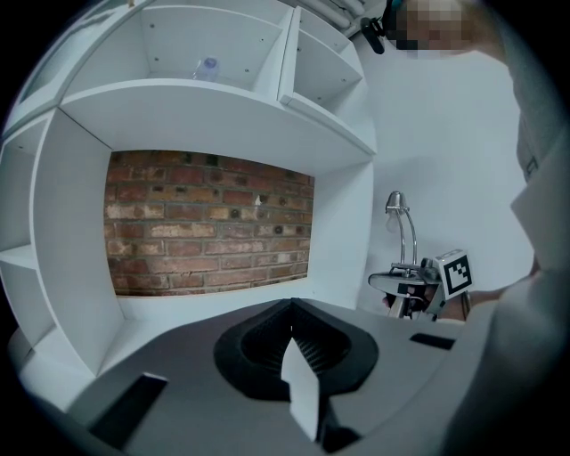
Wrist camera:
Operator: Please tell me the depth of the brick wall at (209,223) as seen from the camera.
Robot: About 0.406m.
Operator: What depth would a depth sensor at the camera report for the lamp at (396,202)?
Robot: About 0.293m.
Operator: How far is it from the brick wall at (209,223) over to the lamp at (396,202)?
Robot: About 0.556m.
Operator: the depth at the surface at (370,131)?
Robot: About 0.292m.
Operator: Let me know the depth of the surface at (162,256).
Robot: About 0.336m.
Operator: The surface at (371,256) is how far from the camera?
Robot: About 0.611m.
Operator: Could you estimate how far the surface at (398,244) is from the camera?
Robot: About 0.496m.
